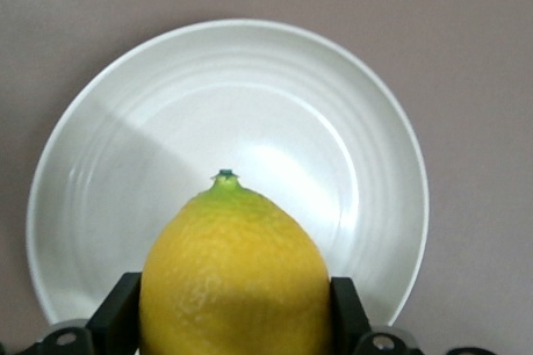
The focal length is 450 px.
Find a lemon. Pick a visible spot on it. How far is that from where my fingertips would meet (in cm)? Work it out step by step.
Where the fingertips would meet: pixel (237, 308), depth ≈ 16.4 cm
Lemon: pixel (235, 298), depth ≈ 11.9 cm
Ahead = object depth − fingertip depth = 11.9 − 16.4 = -4.5 cm
Right of the fingertips ≈ 0.2 cm
Down from the fingertips ≈ -2.0 cm
Straight-line distance = √(ahead² + right² + down²) = √((-4.5)² + 0.2² + (-2.0)²) = 4.9 cm
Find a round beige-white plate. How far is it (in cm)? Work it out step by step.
Pixel: (268, 101)
Edge pixels: (36, 171), (424, 172)
Size in the image = √((424 − 36)² + (172 − 171)²) = 388 px
Real size ≈ 19.2 cm
Distance from the camera = focal length × real size ÷ size in the image = 450 × 19.2 ÷ 388 = 22.3 cm
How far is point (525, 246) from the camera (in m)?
0.30
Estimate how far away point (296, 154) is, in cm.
24.5
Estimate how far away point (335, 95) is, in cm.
23.9
